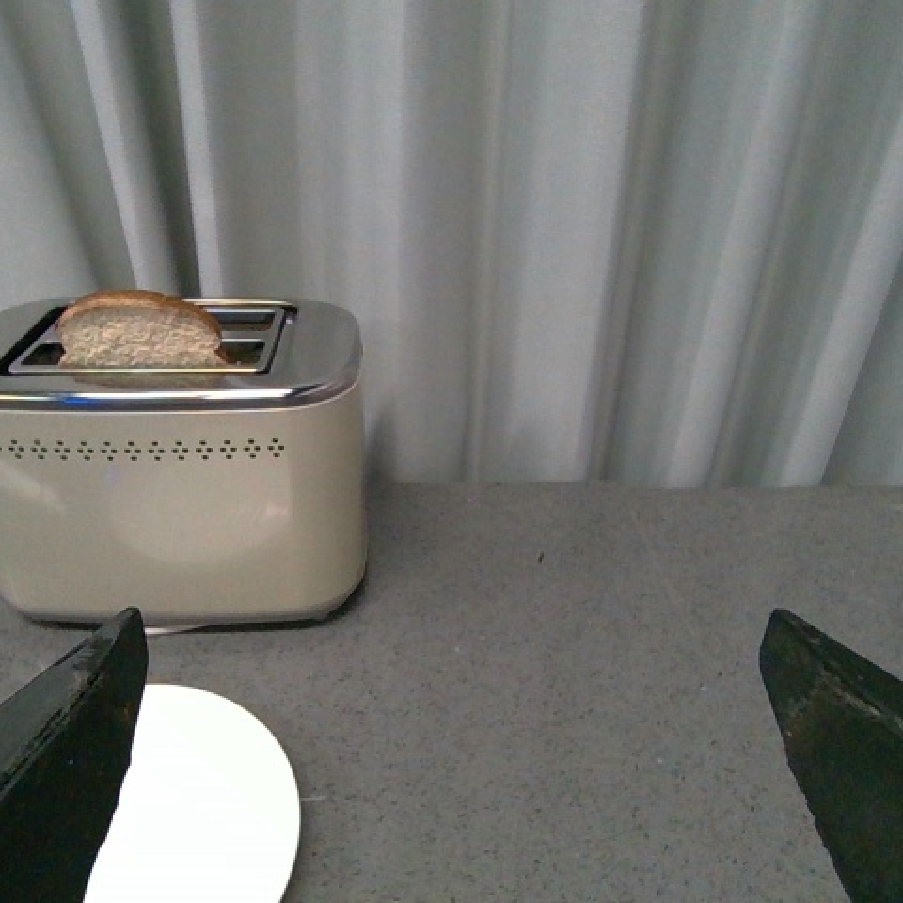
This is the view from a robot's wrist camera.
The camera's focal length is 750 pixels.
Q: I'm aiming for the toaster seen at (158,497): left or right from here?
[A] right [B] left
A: B
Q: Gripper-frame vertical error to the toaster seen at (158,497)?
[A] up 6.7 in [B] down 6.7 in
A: B
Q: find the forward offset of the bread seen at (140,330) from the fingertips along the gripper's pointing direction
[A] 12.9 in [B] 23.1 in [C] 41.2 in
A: A
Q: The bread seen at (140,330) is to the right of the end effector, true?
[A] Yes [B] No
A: B
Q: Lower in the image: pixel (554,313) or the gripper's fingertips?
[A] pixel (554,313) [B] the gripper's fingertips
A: B
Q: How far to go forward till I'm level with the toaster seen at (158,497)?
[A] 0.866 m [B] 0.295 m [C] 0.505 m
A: B
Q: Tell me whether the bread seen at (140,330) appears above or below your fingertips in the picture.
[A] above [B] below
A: A
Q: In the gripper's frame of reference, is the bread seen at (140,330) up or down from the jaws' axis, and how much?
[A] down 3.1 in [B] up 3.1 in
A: A
